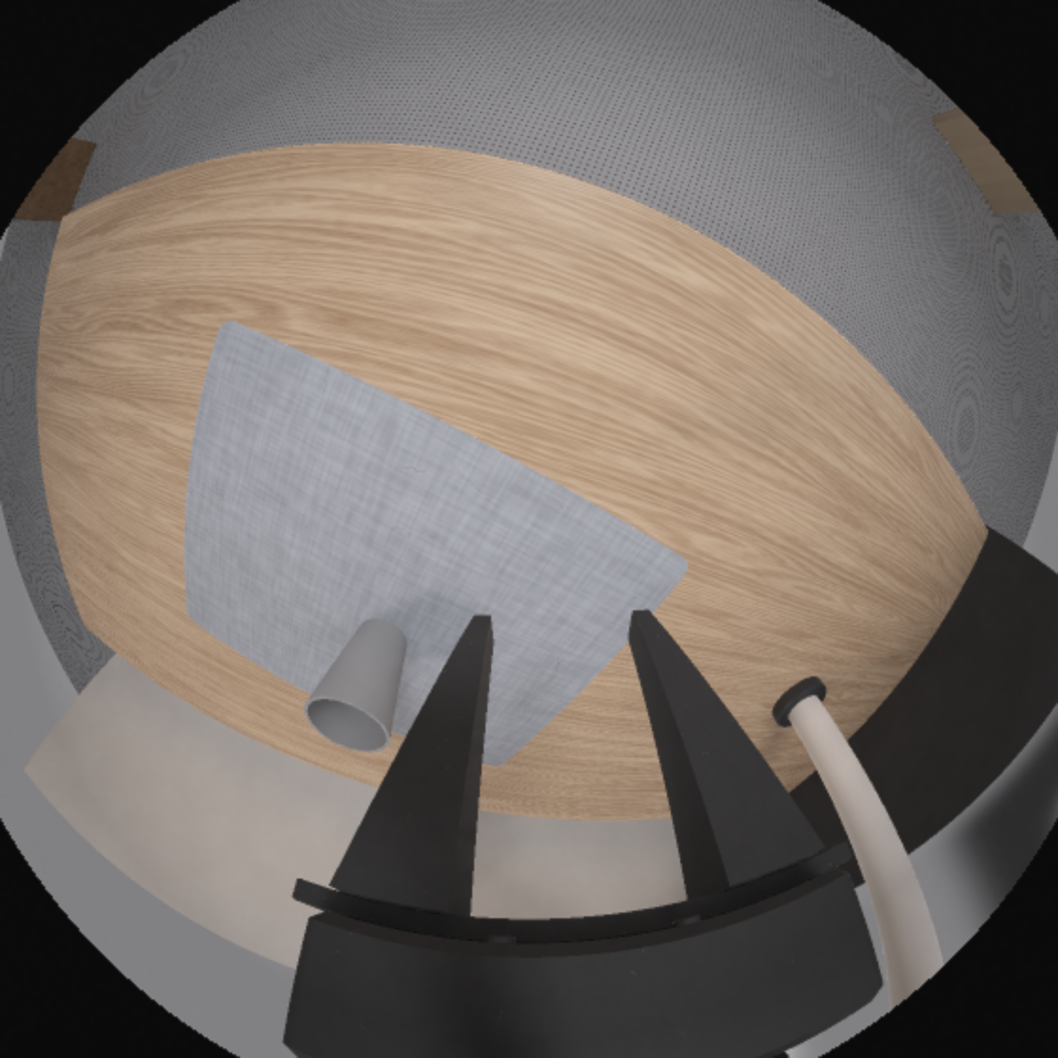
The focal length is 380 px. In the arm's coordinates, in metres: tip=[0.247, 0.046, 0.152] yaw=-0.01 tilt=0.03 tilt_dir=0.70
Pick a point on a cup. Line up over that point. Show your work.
Cup: pixel (363, 688)
Going straight down, the gripper lands at: (542, 497)
Gap right in the image ≈ -0.138 m
Gap up in the image ≈ -0.110 m
Image right, in the arm's axes = (cos(yaw), sin(yaw)) = (cos(-0.01), sin(-0.01)) = (1.000, -0.010)
Image up, in the arm's axes = (-sin(yaw), cos(yaw)) = (0.010, 1.000)
Move = gap right * image right + gap up * image up = -0.138 * (1.000, -0.010) + (-0.110) * (0.010, 1.000) = (-0.139, -0.109) m
New position = tip + move = (0.247, 0.046) + (-0.139, -0.109) = (0.108, -0.063) m
Distance to move = sqrt((-0.139)^2 + (-0.109)^2) = 0.177 m
Lined up already (within 0.02 m)? 0.177 >= 0.02, so no
